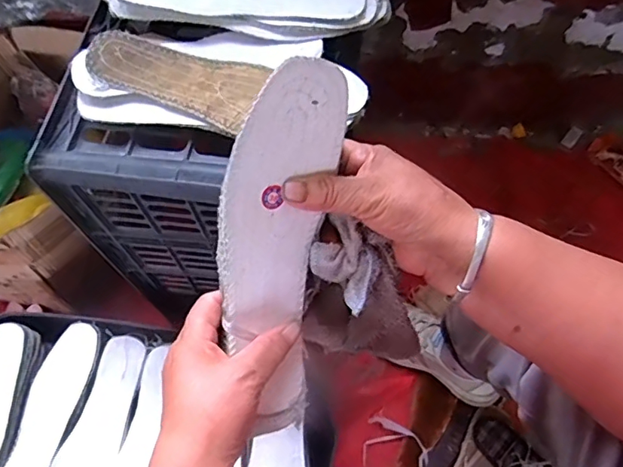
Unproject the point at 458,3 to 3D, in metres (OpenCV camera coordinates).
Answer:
(0.230, -0.360, 0.786)

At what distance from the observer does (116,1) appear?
18.51 inches

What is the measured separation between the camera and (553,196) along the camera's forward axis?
95.9 centimetres

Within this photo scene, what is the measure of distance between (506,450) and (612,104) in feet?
2.229

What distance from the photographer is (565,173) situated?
0.962 m

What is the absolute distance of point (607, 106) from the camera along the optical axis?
969 millimetres

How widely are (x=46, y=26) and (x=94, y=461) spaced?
2.198 ft

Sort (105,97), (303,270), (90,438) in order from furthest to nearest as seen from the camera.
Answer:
(90,438) → (105,97) → (303,270)

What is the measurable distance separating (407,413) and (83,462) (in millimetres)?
454

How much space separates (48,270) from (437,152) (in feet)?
2.452

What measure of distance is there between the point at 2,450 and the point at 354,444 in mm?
469

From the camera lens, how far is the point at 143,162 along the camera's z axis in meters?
0.443

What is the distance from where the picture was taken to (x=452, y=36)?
2.765 feet

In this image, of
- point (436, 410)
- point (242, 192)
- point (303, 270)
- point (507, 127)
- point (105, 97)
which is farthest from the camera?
point (507, 127)

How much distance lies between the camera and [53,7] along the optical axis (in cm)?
79.0

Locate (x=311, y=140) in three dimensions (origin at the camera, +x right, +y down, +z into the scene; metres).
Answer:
(0.000, -0.056, 0.305)

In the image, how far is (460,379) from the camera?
761 mm

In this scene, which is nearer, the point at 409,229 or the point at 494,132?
the point at 409,229

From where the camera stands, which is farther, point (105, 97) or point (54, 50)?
point (54, 50)

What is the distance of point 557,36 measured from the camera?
0.836 m

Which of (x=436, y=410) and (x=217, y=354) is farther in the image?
(x=436, y=410)

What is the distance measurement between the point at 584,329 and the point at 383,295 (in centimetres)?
12.5

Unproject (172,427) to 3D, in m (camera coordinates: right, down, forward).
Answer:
(-0.079, 0.109, 0.284)
